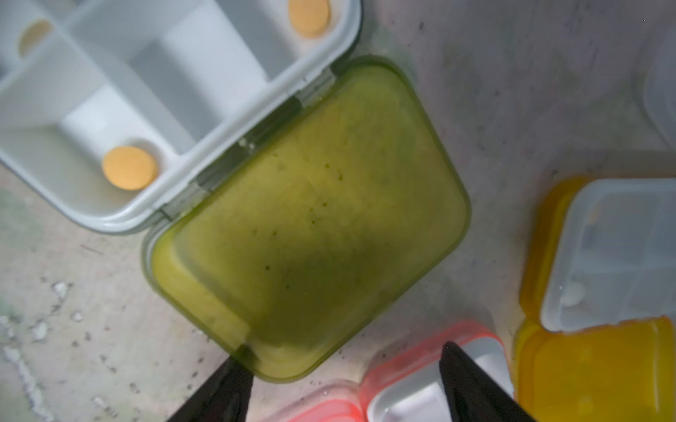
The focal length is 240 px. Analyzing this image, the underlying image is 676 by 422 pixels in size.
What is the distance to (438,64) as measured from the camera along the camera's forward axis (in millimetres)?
85

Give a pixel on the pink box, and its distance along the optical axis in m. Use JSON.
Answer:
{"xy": [402, 380], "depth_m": 0.103}

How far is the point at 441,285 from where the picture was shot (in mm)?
108

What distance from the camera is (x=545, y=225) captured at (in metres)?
0.11

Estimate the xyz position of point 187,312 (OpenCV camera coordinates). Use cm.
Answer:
(-5.6, 3.3, 8.8)

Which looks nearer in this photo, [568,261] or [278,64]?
[278,64]

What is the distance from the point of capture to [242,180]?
8.0 cm

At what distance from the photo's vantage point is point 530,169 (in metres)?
0.10

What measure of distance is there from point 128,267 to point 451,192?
0.12 m

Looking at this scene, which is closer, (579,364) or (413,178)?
(413,178)

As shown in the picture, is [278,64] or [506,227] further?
[506,227]

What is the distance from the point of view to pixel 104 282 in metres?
0.08

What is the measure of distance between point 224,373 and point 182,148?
6.9cm

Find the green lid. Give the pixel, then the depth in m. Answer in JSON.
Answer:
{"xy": [311, 226], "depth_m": 0.088}

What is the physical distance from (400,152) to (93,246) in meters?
0.11

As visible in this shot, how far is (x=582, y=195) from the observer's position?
9.7 centimetres

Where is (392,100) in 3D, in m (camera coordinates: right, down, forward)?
(0.019, -0.039, 0.084)

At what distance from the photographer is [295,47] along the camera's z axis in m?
0.07
